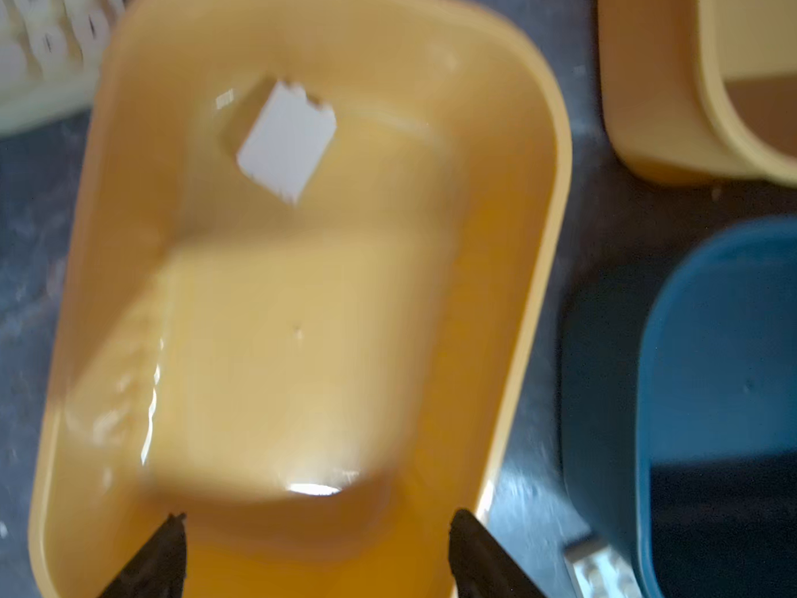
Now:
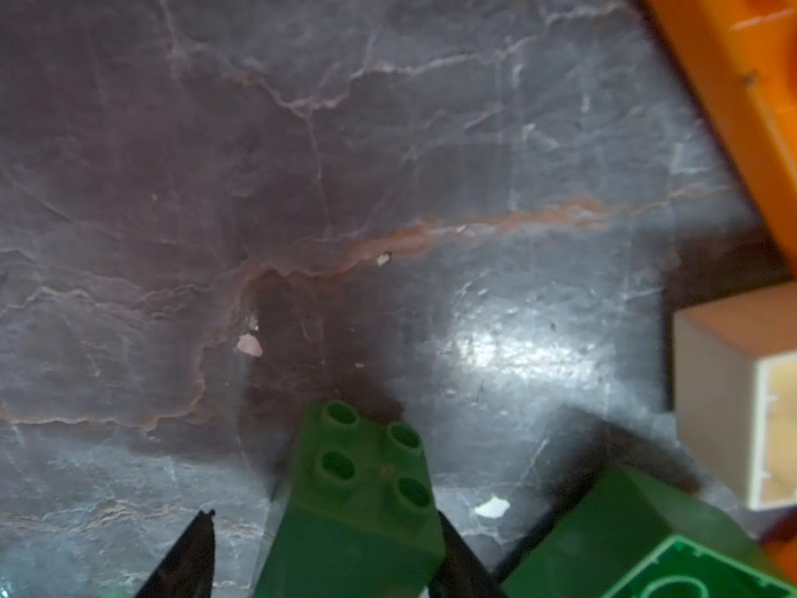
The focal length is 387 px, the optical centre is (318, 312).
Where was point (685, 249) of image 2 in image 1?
out of view
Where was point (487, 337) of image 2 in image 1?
out of view
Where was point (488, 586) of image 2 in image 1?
on the gripper
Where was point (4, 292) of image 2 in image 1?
out of view
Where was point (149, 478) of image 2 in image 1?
out of view
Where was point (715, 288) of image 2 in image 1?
out of view
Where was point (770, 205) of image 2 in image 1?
out of view
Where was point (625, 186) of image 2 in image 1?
out of view
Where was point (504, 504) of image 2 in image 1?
out of view
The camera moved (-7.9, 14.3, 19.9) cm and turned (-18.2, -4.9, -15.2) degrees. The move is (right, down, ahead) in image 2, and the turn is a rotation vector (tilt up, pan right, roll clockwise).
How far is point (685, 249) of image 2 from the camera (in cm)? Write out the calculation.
Match in image 1: out of view, so can't triangulate
Depth ~ 7.8 cm
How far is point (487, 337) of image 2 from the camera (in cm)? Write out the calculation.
Match in image 1: out of view, so can't triangulate
Depth ~ 8.9 cm
